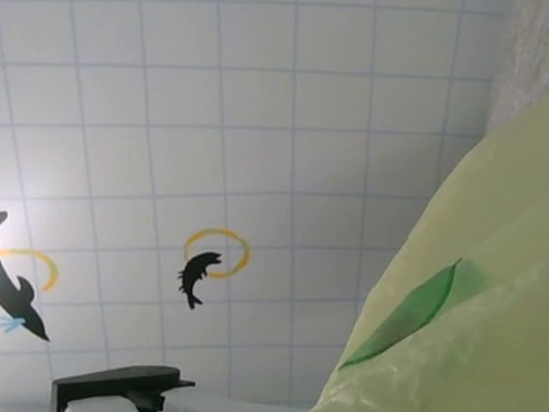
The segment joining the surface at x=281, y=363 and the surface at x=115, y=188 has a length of 315 mm.
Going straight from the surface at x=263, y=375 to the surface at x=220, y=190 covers 269 mm.
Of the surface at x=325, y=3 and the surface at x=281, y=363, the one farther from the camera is the surface at x=281, y=363.
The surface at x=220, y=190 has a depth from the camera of 705 mm.
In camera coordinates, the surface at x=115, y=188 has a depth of 705 mm.
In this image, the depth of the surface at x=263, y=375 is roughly 791 mm.
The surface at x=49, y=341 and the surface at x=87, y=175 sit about 237 mm from each other.
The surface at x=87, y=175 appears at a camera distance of 700 mm.
